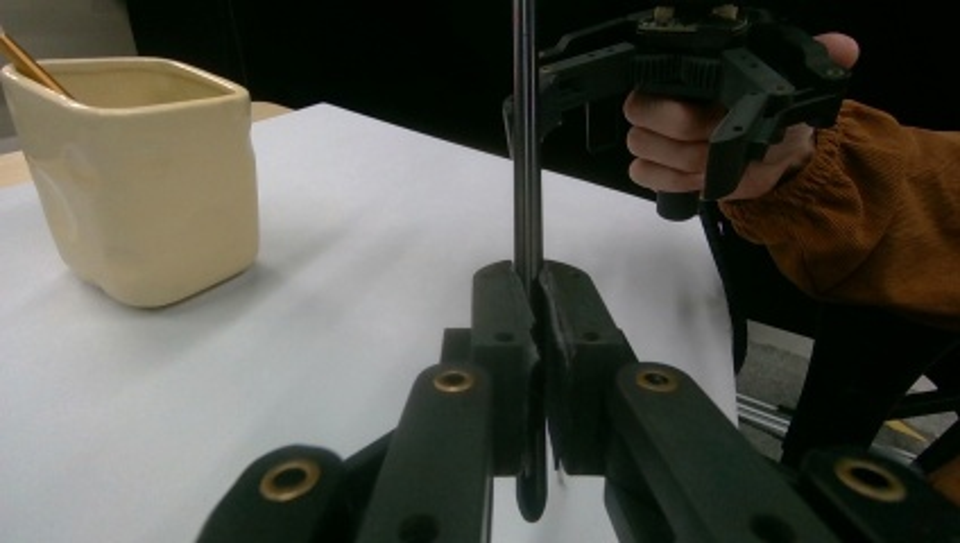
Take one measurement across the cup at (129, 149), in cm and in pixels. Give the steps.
Actual size: about 13.7 cm
Opposite edges: (122, 57), (142, 307)
Size in the image = sqrt((142 - 122)^2 + (307 - 57)^2) = 251 px
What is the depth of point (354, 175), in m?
0.457
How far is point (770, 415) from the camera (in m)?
1.277
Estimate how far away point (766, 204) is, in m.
0.297
